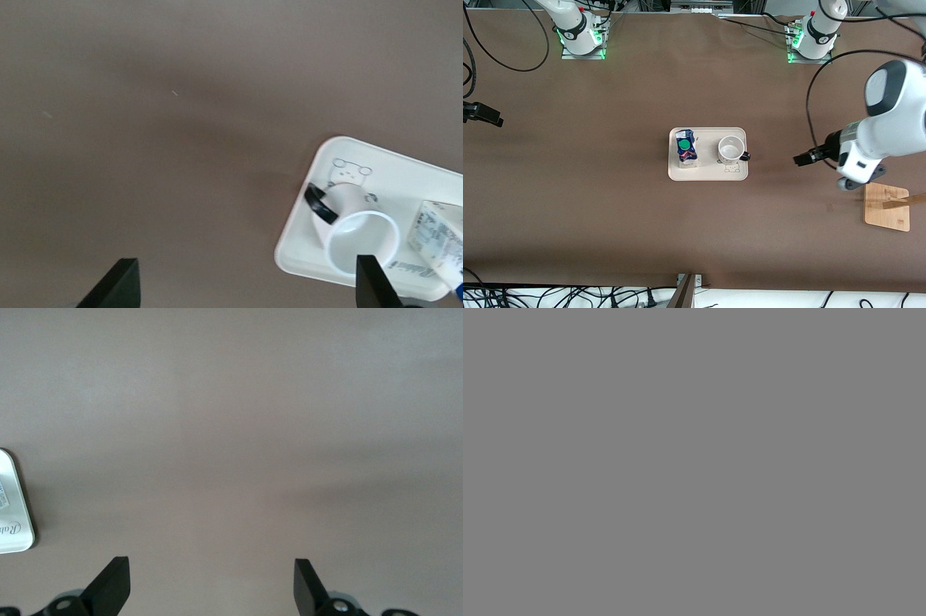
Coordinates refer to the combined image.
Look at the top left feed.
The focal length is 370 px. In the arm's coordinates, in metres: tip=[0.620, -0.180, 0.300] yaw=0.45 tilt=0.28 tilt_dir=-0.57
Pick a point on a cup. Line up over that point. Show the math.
Cup: at (356, 237)
Spot straight below the gripper: (227, 98)
Error right in the picture: about 0.175 m
Error up in the picture: about -0.220 m
Picture right, in the arm's axes = (cos(yaw), sin(yaw)) = (cos(0.45), sin(0.45)) = (0.900, 0.435)
Picture up, in the arm's axes = (-sin(yaw), cos(yaw)) = (-0.435, 0.900)
Move = error right * picture right + error up * picture up = 0.175 * (0.900, 0.435) + (-0.220) * (-0.435, 0.900) = (0.253, -0.122) m
Target = tip + move = (0.620, -0.180) + (0.253, -0.122) = (0.873, -0.302) m
Length of the move = sqrt(0.253^2 + (-0.122)^2) = 0.281 m
Lined up already (within 0.02 m)? 0.281 >= 0.02, so no
